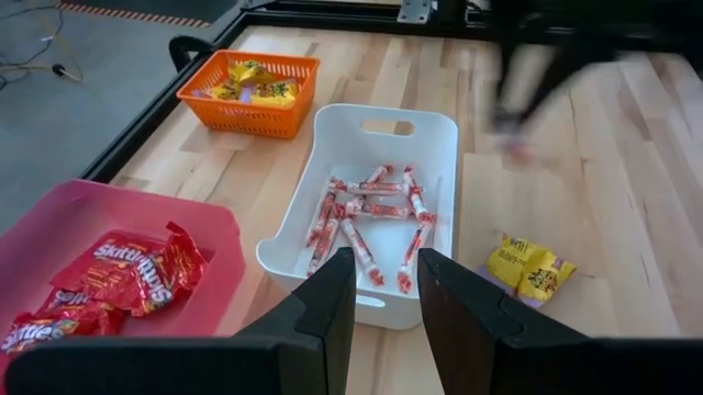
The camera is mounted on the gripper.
Which side should I shove the yellow packet near (x=547, y=270) from, right or left, so it slides out of the frame across the more distant side edge? Answer: Right.
The yellow packet near (x=547, y=270) would end up on which side, left or right, if the picture were turned through 180°? Answer: Left.
Which side of the image is free of the pink bin near (x=84, y=209), left or right? Answer: Right.
Compared with panning right, does panning the camera left carry more or less chance of the pink bin near (x=84, y=209) blocking the middle of the view? Answer: More.
